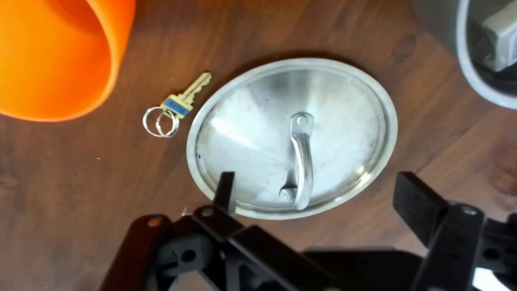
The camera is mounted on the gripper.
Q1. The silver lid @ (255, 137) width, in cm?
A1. Close to 18.7cm.

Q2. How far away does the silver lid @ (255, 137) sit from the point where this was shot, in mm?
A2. 261mm or so.

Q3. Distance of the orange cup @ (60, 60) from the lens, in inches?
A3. 6.5in.

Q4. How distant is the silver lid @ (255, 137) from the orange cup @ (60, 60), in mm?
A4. The distance is about 148mm.

